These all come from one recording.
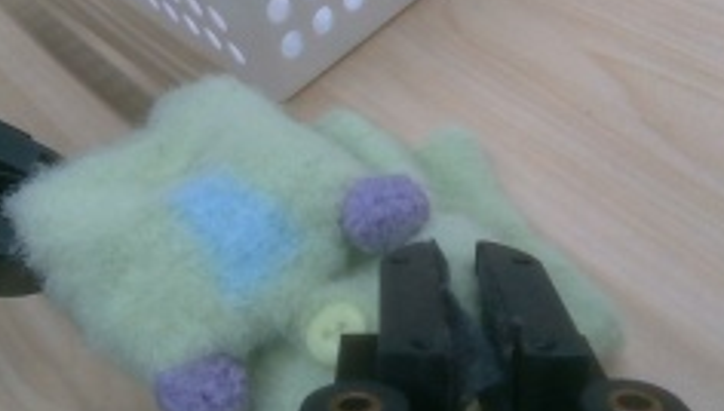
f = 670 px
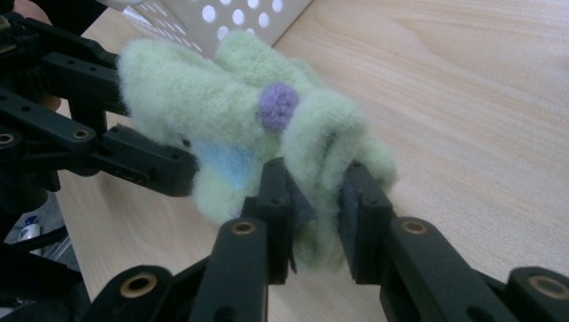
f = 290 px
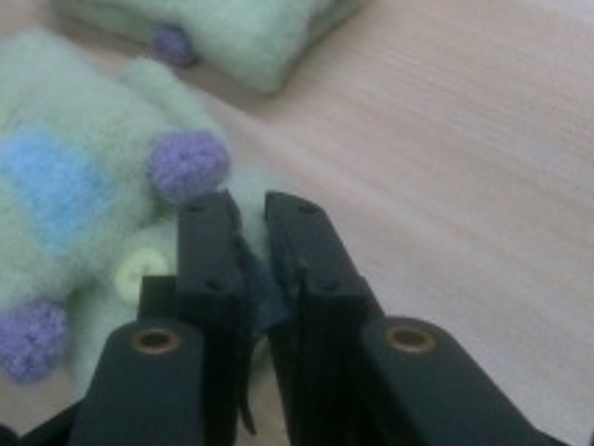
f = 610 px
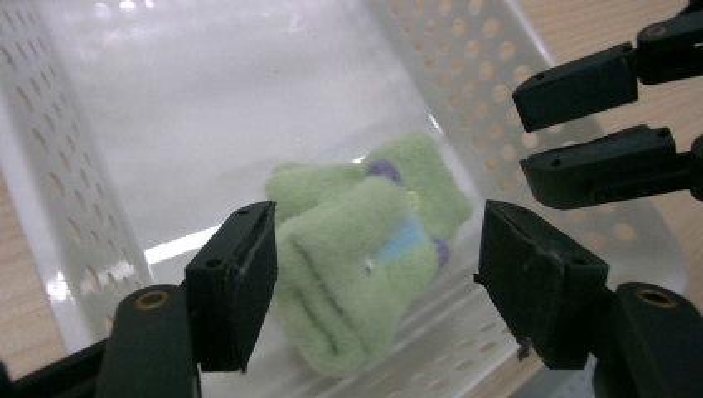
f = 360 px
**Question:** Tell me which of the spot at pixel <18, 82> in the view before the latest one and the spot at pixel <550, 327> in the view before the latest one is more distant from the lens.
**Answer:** the spot at pixel <550, 327> in the view before the latest one

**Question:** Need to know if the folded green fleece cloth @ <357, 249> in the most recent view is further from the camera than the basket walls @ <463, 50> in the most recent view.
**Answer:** nope

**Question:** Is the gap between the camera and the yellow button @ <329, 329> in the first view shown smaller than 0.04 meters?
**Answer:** nope

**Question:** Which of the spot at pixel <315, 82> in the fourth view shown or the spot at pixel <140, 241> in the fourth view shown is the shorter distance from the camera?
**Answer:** the spot at pixel <140, 241> in the fourth view shown

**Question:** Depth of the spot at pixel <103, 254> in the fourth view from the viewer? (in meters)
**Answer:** roughly 0.125 meters

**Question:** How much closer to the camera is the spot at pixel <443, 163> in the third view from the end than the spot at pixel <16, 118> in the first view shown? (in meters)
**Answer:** 0.157 meters

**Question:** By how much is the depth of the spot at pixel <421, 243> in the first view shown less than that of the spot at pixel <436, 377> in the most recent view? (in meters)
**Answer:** 0.068 meters

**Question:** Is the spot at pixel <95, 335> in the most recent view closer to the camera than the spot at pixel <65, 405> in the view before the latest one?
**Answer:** yep

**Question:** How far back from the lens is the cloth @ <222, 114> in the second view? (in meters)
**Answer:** roughly 0.094 meters

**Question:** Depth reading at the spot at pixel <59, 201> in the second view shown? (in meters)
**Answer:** roughly 0.252 meters

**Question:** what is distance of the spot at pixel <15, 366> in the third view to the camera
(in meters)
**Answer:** roughly 0.083 meters

